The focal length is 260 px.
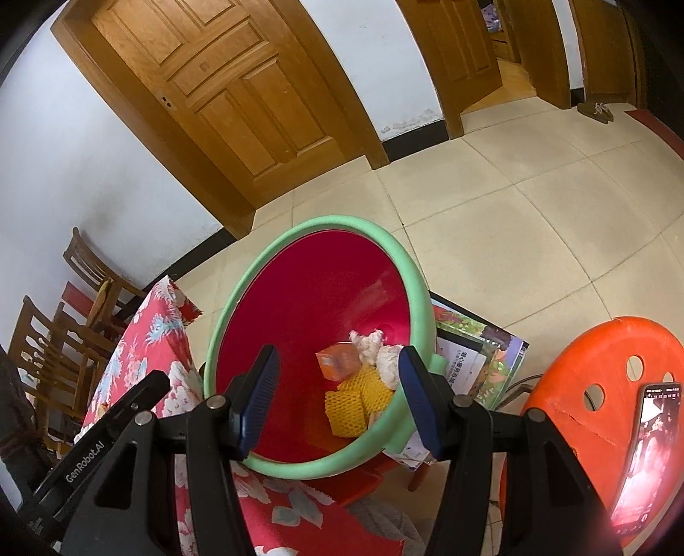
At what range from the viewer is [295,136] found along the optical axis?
1255 millimetres

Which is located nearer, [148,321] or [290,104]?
[148,321]

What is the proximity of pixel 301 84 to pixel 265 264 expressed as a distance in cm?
121.0

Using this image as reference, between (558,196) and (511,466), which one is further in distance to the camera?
(558,196)

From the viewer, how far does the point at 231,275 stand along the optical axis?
1.335m

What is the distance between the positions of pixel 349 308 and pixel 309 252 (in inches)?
5.06

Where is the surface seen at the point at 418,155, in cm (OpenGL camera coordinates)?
(39.0, 64.1, -116.0)

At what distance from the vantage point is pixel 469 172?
952 mm

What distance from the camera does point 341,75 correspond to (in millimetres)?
847

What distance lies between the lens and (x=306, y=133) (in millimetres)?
1250

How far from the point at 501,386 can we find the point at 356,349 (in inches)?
9.56

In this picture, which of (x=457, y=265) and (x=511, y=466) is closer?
(x=511, y=466)

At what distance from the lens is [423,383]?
0.085 meters

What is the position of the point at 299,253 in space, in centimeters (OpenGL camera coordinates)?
(-4.7, 3.5, -30.0)

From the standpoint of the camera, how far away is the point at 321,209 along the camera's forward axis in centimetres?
125.9

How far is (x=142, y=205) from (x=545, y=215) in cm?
195.0

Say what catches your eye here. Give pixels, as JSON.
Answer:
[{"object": "orange plastic stool", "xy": [599, 385]}, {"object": "lit phone", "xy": [646, 453]}]

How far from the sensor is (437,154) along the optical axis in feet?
3.624
